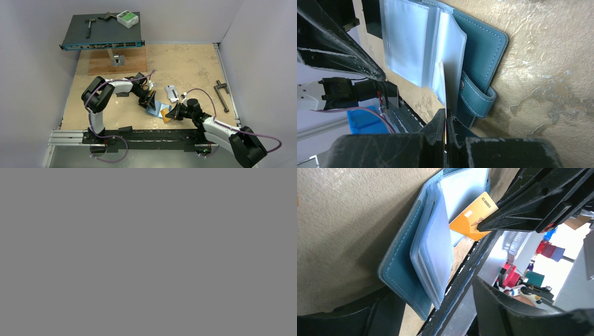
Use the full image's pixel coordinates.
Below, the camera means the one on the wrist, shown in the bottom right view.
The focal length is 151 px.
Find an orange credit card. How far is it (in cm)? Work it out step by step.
Position in the image: (470, 220)
Edge pixels: (462, 234), (494, 203)
Apparent size = √((494 − 462)² + (234 − 203)²) = 45 px
Actual size ≈ 5.4 cm
Distance = focal length × actual size ÷ apparent size = 151 × 5.4 ÷ 45 = 18.1 cm
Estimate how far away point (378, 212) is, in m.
0.096
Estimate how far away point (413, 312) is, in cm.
19.9
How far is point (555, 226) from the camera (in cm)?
19.3
